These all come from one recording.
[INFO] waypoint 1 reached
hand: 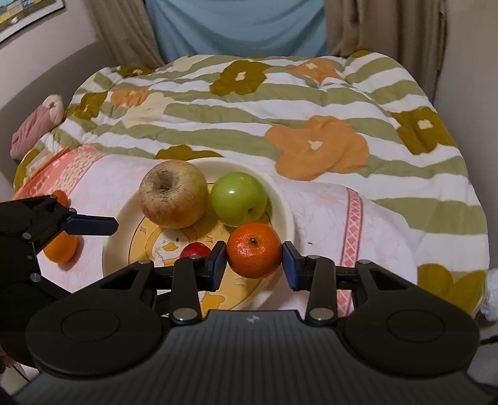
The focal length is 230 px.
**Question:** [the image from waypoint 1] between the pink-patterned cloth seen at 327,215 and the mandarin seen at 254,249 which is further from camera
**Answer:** the pink-patterned cloth

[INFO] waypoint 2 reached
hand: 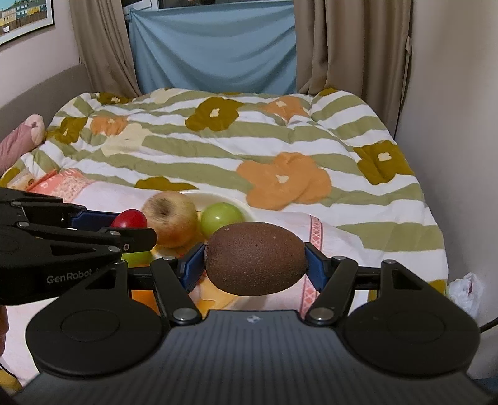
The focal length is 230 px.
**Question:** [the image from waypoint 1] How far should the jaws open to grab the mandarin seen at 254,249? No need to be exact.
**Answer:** 3 centimeters

